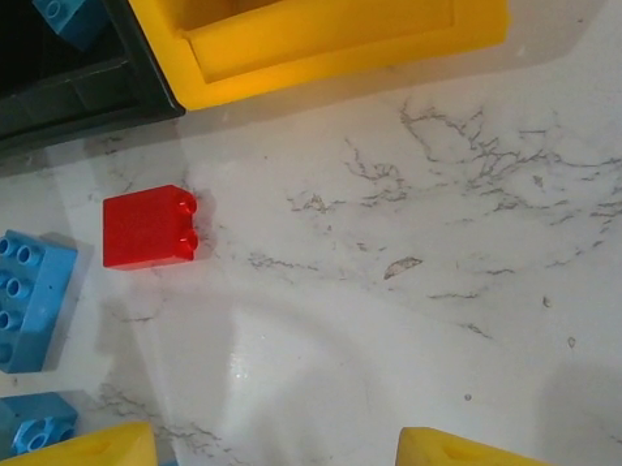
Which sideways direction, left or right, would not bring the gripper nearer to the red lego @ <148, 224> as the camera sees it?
right
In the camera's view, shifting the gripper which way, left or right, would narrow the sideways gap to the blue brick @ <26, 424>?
left
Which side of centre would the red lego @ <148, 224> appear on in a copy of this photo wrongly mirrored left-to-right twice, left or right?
left
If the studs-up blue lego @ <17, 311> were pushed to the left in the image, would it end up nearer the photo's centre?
no
